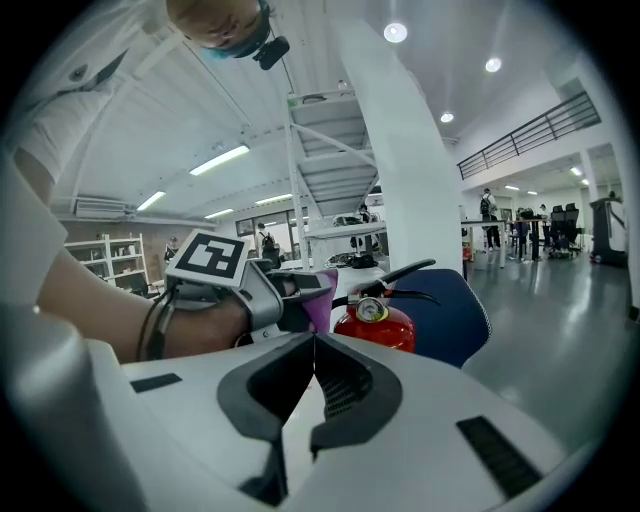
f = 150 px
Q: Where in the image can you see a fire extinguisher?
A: <385, 324>
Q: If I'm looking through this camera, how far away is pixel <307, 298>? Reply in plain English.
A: The camera is separated from pixel <307, 298> by 6.8 in.
